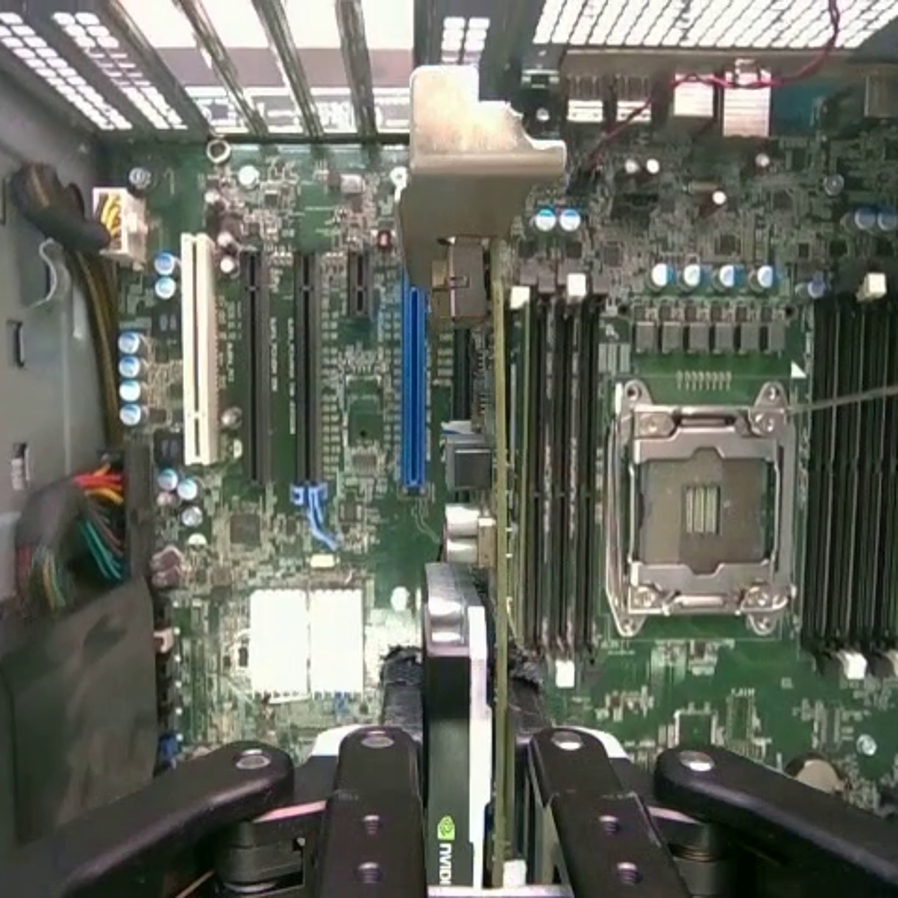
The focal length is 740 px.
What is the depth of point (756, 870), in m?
0.09
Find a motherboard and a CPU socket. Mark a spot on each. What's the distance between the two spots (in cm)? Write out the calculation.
Motherboard: pixel (717, 326), depth ≈ 28.4 cm
CPU socket: pixel (700, 476), depth ≈ 29.2 cm
Difference across the image ≈ 5.8 cm
Depth difference = 29.2 − 28.4 = 0.8 cm
Total distance = √(difference across the image² + depth difference²) = √(5.8² + 0.8²) = 5.9 cm
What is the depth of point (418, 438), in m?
0.29
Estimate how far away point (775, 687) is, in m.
0.30
